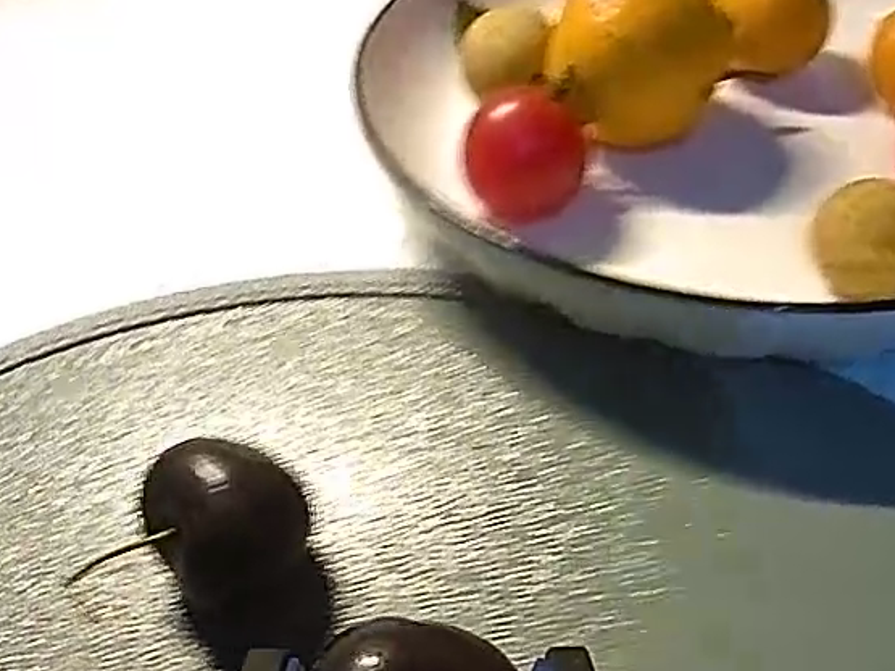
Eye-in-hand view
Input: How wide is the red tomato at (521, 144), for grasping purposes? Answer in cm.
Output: 2.7 cm.
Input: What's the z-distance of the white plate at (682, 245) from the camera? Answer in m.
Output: 0.200 m.
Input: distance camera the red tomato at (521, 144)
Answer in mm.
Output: 195 mm.
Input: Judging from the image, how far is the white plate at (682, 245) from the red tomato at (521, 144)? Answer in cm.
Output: 4.0 cm.
